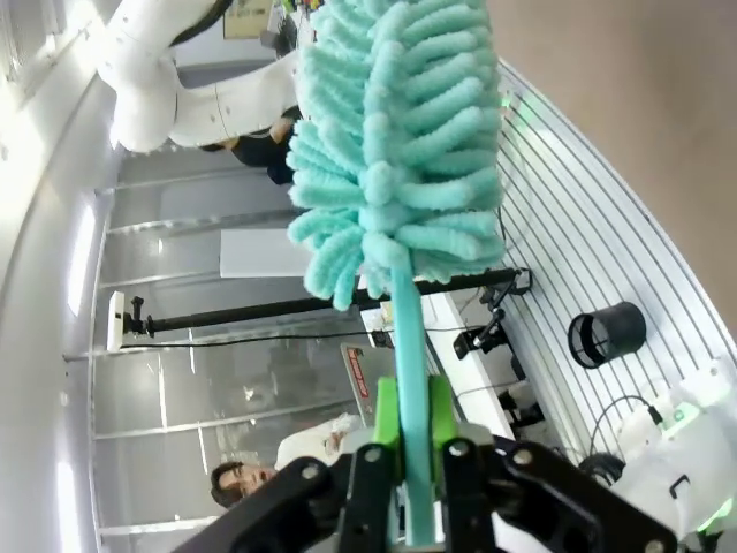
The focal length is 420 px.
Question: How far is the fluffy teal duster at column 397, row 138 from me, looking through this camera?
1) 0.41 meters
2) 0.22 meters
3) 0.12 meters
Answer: 3

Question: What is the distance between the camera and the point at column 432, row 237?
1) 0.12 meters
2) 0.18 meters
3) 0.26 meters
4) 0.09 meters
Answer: 1

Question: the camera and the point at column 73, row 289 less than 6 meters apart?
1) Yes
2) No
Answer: 1

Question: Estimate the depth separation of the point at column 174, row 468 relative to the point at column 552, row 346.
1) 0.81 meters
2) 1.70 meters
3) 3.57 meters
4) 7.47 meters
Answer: 2

